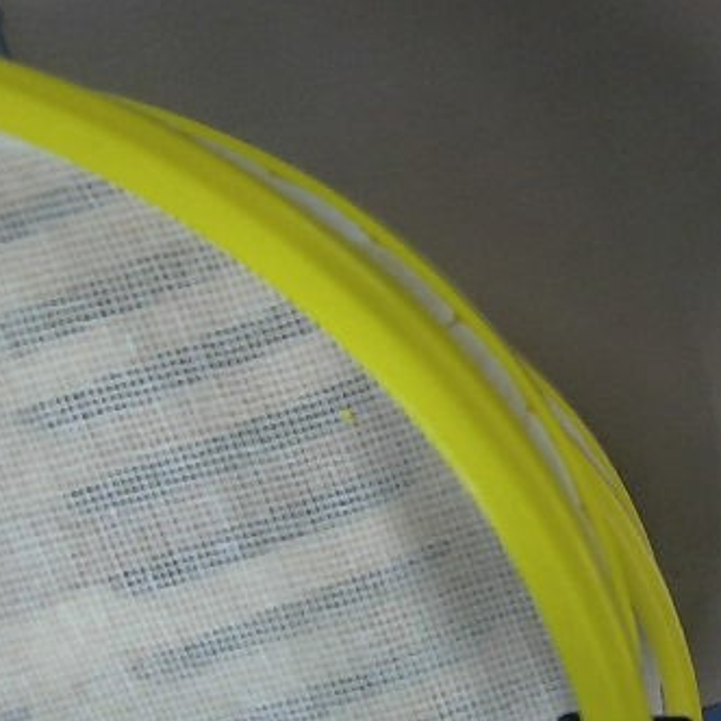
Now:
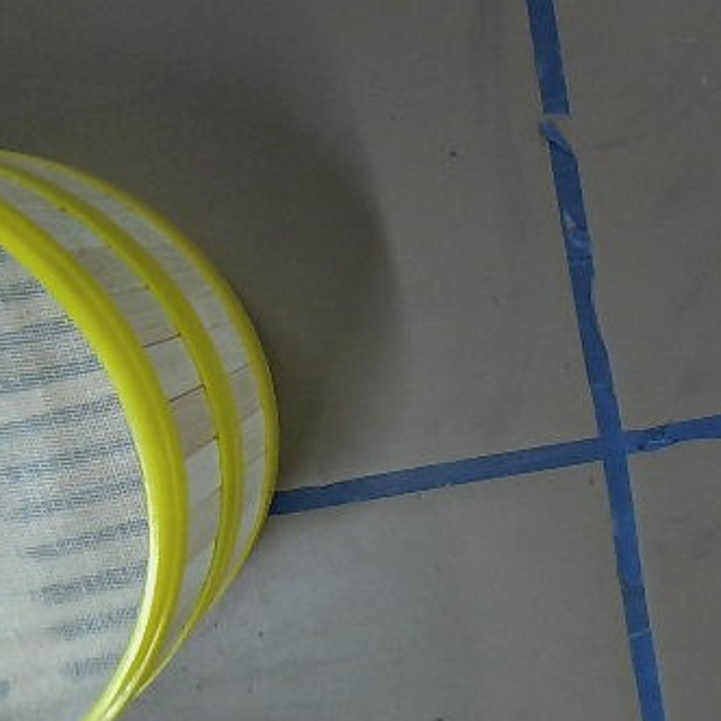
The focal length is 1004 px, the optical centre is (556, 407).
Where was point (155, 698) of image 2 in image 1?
out of view
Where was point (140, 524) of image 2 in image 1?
out of view
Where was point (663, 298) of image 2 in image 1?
out of view
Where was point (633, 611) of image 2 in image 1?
out of view
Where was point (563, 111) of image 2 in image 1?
out of view
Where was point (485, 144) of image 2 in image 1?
out of view
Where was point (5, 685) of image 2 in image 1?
out of view
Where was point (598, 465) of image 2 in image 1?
out of view
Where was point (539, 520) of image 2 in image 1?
out of view
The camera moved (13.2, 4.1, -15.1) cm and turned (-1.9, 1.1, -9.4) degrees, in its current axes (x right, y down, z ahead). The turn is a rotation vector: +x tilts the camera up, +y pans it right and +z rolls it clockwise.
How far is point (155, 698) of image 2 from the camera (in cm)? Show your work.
Same point in image 1: out of view, so can't triangulate
Estimated depth ≈ 43.2 cm
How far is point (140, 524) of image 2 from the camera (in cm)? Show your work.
Same point in image 1: out of view, so can't triangulate
Estimated depth ≈ 32.9 cm
